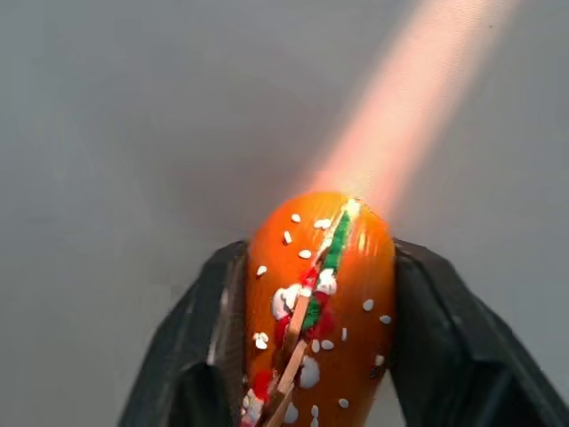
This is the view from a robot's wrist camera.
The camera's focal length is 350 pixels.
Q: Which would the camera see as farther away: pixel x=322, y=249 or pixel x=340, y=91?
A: Pixel x=340, y=91
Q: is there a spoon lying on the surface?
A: no, there's no spoon.
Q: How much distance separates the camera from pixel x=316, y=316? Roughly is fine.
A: 7 centimetres
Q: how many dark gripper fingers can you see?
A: two
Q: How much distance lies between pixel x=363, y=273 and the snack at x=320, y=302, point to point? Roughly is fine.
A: 1 centimetre
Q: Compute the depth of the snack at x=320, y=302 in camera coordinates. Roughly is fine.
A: 7 centimetres
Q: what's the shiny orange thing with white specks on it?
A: it looks like a toy hot dog in a bun.
